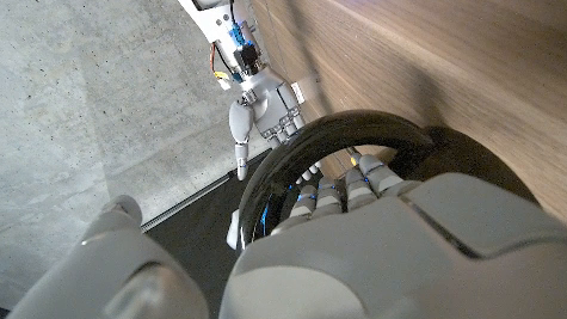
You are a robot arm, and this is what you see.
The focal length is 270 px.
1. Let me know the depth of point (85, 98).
I'd say 0.832 m.
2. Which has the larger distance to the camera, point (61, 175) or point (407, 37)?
point (61, 175)
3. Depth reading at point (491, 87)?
Maybe 0.170 m.
